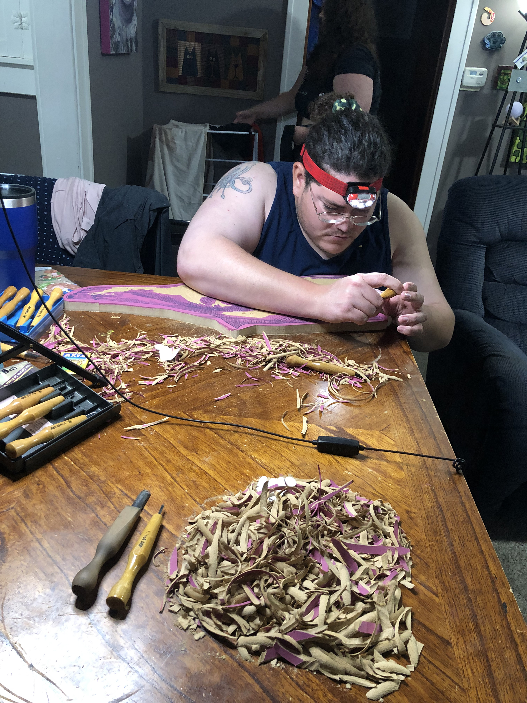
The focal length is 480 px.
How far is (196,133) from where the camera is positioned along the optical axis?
2.47 metres

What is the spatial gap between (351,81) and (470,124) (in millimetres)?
968

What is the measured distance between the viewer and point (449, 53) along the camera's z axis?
104 inches

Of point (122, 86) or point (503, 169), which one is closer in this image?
point (122, 86)

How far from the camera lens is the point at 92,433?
0.77 metres

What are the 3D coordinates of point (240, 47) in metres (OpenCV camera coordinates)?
(-0.11, -1.46, 2.31)

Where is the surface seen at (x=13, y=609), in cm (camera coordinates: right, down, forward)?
(-26, 26, 49)

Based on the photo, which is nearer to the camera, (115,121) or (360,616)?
(360,616)

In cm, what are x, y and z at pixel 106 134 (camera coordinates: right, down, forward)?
(-83, -115, 255)

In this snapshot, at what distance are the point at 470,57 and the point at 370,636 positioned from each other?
310 cm

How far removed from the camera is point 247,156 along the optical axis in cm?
257

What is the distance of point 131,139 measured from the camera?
8.54ft

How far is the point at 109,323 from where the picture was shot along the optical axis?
1119 mm

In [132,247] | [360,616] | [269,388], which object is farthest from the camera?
[132,247]

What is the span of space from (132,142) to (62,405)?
224cm

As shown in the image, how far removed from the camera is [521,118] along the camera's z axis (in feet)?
9.02

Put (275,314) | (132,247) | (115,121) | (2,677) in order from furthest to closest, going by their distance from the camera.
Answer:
(115,121) → (132,247) → (275,314) → (2,677)

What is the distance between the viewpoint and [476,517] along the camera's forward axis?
68 centimetres

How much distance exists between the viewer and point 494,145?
2924 millimetres

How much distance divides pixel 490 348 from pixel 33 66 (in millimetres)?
2356

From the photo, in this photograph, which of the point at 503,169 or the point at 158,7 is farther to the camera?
the point at 503,169

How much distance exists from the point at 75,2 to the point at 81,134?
21.3 inches

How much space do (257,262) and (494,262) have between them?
138cm
